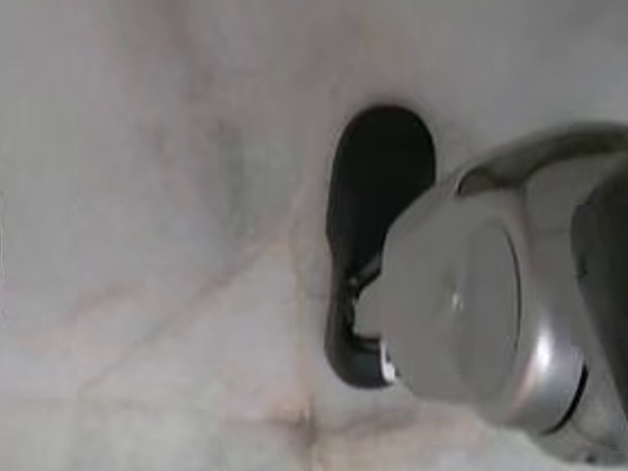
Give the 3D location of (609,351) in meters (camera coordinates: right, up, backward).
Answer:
(0.032, -0.013, -0.103)

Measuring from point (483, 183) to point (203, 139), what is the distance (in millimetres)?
330

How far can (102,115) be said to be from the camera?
580mm

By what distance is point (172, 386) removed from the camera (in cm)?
60.6

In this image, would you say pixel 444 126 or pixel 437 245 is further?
pixel 444 126

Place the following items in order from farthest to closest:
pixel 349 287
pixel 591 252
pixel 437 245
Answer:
pixel 349 287 → pixel 437 245 → pixel 591 252

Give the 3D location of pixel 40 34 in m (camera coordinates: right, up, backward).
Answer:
(-0.181, 0.133, -0.570)

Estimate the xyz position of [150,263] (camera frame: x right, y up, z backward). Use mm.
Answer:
(-110, -18, -595)

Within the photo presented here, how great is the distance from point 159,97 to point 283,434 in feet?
0.788

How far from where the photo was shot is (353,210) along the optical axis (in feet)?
1.918

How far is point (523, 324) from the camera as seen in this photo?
0.813ft

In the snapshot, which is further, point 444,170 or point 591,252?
point 444,170

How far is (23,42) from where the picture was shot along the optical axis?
57.1 centimetres

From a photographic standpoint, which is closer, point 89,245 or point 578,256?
point 578,256

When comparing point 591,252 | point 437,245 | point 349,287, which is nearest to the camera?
point 591,252

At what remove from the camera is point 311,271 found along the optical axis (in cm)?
60.2

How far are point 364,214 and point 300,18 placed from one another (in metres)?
0.134

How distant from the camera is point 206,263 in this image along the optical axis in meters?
0.598

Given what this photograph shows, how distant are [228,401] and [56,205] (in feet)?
0.574

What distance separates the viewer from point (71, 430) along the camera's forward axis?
60.4cm

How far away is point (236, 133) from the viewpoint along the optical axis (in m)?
0.587

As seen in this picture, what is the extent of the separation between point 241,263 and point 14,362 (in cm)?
16.8

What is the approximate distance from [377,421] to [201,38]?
28.0 centimetres
